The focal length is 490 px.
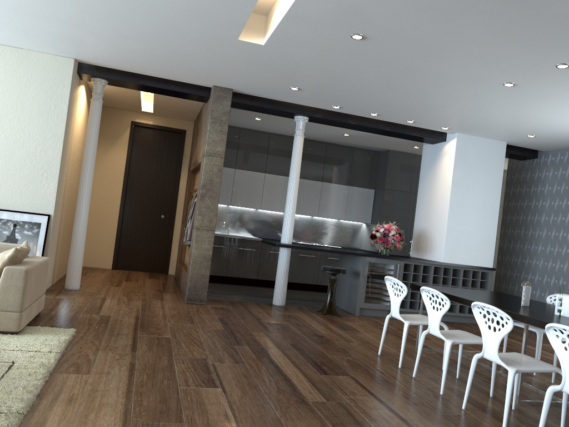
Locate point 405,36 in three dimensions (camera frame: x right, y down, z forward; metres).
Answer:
(1.07, -1.56, 4.36)

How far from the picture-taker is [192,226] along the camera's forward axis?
7.31 m

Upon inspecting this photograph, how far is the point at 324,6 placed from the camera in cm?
397

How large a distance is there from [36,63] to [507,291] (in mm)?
8258

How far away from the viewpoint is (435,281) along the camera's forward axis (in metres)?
7.95

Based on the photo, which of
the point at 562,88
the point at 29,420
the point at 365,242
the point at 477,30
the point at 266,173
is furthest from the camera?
the point at 365,242

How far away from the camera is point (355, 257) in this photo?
25.1ft

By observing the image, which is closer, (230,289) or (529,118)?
(529,118)

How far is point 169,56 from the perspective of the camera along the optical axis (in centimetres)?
575

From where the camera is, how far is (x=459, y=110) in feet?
21.3

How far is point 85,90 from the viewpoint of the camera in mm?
7506

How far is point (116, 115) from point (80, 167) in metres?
1.61

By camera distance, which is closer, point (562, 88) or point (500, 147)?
point (562, 88)

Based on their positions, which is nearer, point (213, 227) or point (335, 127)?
point (213, 227)

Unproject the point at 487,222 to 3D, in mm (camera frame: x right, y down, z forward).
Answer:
(3264, 139, 7940)

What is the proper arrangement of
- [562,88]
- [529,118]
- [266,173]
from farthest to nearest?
[266,173], [529,118], [562,88]

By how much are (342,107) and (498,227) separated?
551cm

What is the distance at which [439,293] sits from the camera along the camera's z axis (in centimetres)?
408

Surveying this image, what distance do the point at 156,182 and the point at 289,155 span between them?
263cm

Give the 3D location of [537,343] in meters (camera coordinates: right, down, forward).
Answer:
(2.59, 1.33, 5.04)

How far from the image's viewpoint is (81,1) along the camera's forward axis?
4468mm

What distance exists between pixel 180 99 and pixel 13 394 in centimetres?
571

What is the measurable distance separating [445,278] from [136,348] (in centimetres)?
538
